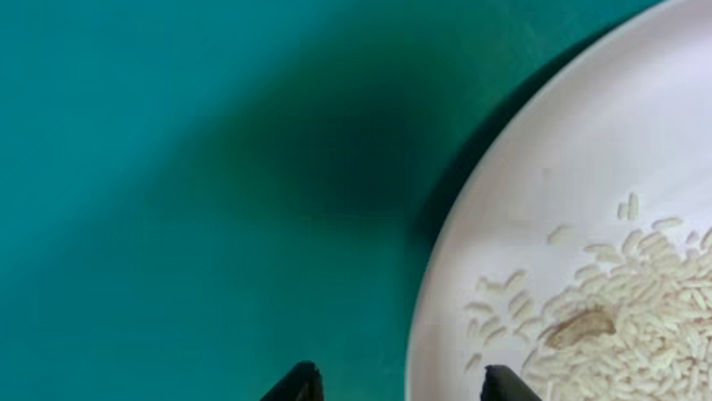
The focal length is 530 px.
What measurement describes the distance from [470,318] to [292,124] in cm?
6.9

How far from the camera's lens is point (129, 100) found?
0.460ft

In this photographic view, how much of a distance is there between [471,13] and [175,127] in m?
0.08

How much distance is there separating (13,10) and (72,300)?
0.08m

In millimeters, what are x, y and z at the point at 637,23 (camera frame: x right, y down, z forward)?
(67, -42, 119)

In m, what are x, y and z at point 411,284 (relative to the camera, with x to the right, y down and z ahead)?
(0.015, 0.022, 0.141)

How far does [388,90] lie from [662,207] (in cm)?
7.7

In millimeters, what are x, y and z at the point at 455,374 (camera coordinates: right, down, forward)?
(27, 46, 139)

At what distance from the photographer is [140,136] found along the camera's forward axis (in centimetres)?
14.1

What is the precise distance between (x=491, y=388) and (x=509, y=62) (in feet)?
0.27

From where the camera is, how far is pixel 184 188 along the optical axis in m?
0.14

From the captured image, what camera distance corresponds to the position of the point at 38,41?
0.461 feet

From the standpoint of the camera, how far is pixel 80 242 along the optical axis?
0.478 ft

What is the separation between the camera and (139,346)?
148mm

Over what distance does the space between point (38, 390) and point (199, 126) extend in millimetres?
87

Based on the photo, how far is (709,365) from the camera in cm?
13.5

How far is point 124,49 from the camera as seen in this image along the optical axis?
0.455 feet

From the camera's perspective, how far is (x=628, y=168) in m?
0.13
